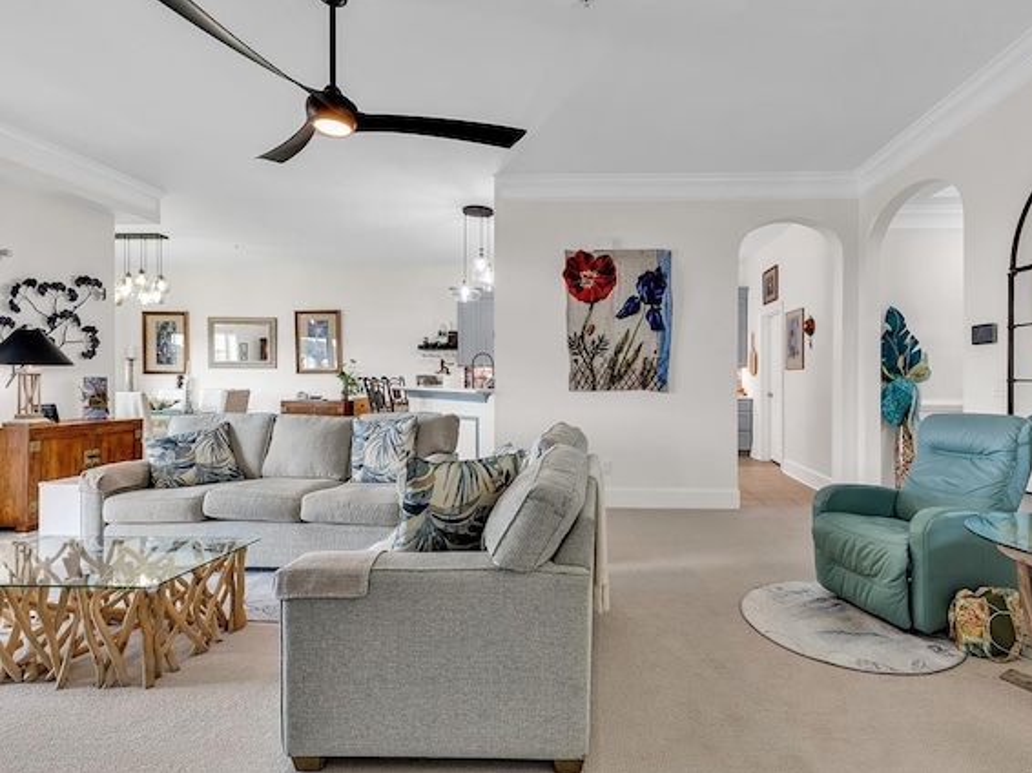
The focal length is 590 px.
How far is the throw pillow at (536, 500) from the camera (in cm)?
162.6
